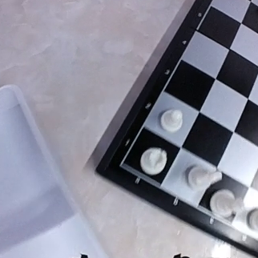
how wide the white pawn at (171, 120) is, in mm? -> Just about 16 millimeters.
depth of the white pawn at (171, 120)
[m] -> The white pawn at (171, 120) sits about 0.203 meters away.
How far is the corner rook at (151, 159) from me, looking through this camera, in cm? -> 19.7 centimeters or so.
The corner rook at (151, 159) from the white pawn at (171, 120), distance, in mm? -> Somewhere around 32 millimeters.
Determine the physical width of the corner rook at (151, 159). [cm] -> Around 1.9 centimeters, I'd say.
